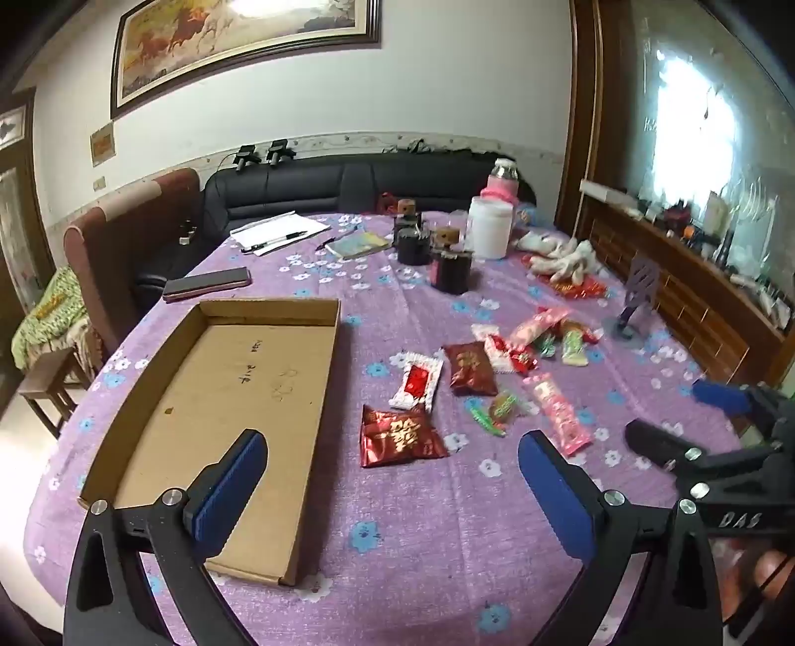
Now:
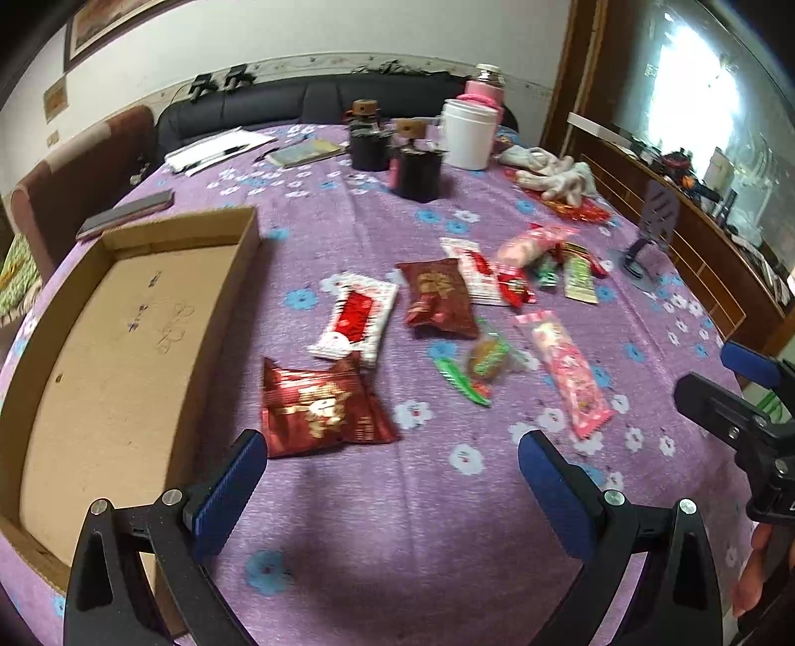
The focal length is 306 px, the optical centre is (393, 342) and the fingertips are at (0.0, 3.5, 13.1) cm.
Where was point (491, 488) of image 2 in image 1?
[506, 484]
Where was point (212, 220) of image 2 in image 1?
[305, 307]
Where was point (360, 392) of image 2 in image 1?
[426, 426]
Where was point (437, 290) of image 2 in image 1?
[469, 364]
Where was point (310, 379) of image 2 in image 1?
[395, 417]
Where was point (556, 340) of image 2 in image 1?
[549, 393]
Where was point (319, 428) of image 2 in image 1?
[402, 446]
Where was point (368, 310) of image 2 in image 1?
[426, 378]
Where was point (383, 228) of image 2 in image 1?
[430, 318]
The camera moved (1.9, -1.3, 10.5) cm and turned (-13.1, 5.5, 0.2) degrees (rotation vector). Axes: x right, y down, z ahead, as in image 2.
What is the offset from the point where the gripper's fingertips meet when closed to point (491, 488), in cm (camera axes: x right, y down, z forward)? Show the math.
In image 1: (506, 484)
Lens distortion: too large to triangulate
Estimated depth ≈ 14.0 cm
Right of the camera ≈ 5.1 cm
Down from the camera ≈ 7.6 cm
Offset = (right, down, depth) − fingertips = (5.1, 7.6, 14.0) − (0.0, 3.5, 13.1) = (5.1, 4.1, 0.9) cm
If I closed now, would that point be between the fingertips? no
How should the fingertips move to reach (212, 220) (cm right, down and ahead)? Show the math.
In image 1: (305, 307)
Lens distortion: too large to triangulate
Estimated depth ≈ 22.1 cm
Right of the camera ≈ -16.0 cm
Down from the camera ≈ -10.8 cm
Offset = (right, down, depth) − fingertips = (-16.0, -10.8, 22.1) − (0.0, 3.5, 13.1) = (-16.0, -14.3, 9.0) cm
If I closed now, would that point be between the fingertips? no
